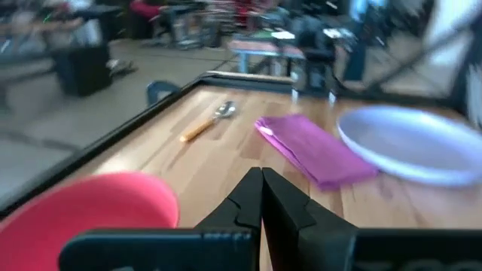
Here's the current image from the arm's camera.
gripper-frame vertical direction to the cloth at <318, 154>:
down
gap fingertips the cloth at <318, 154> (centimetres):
34.2
